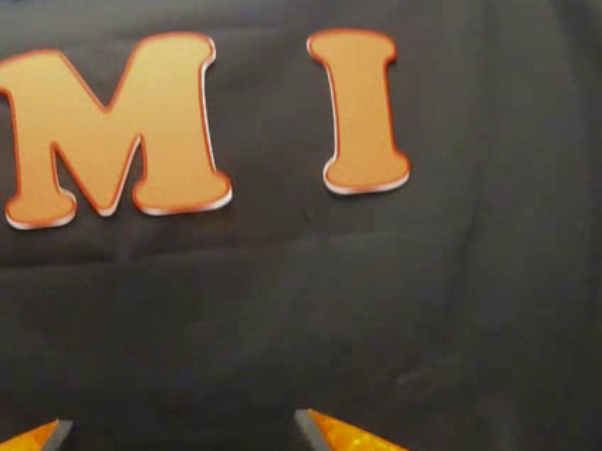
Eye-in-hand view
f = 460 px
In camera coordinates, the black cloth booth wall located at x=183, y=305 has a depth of 29 inches.
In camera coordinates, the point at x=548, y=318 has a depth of 38 inches.
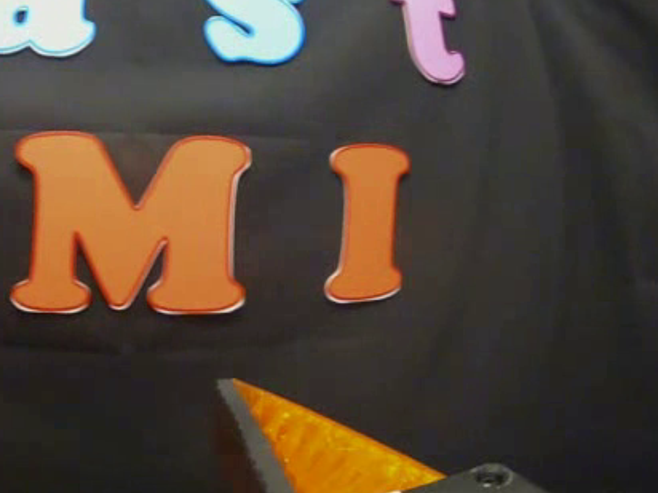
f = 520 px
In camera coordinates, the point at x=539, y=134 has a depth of 48 inches.
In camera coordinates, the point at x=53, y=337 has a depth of 29 inches.
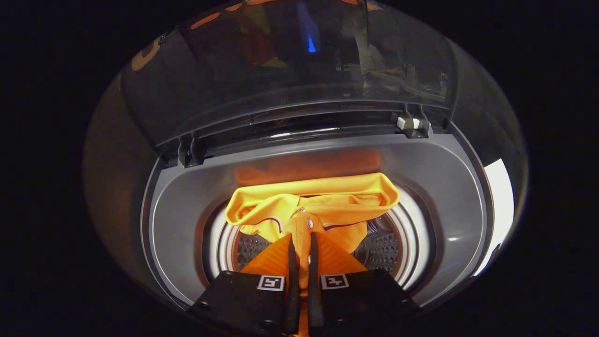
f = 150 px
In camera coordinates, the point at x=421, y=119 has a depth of 4 inches.
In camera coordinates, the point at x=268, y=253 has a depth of 4 inches.
